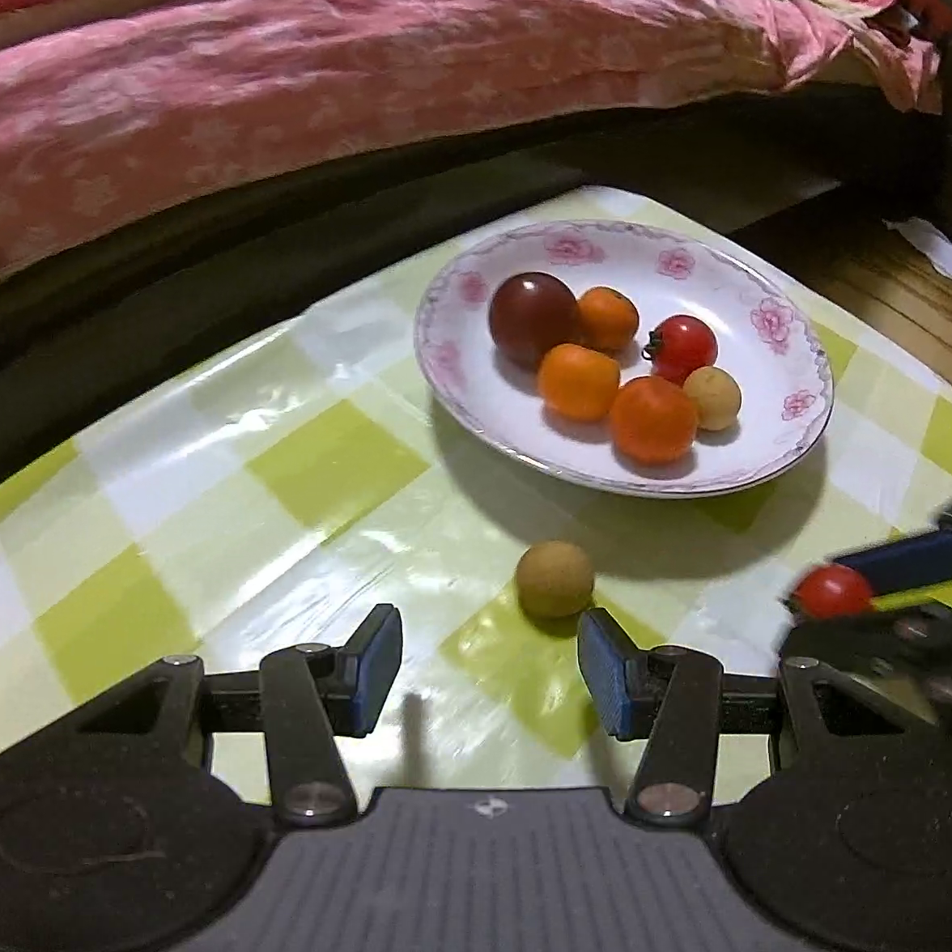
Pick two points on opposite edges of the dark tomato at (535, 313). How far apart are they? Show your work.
Real size ≈ 4.0 cm
Edges: (493, 341), (570, 291)
Size in the image = √((570 - 493)² + (341 - 291)²) = 92 px
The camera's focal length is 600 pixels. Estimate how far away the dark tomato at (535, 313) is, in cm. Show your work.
Distance from the camera = focal length × real size / size in the image = 600 × 4.0 / 92 = 26.1 cm
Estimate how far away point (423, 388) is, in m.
0.267
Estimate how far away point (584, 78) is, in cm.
33.7
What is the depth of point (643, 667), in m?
0.110
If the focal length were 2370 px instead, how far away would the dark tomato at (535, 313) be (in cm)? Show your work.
Distance from the camera = focal length × real size / size in the image = 2370 × 4.0 / 92 = 103.0 cm
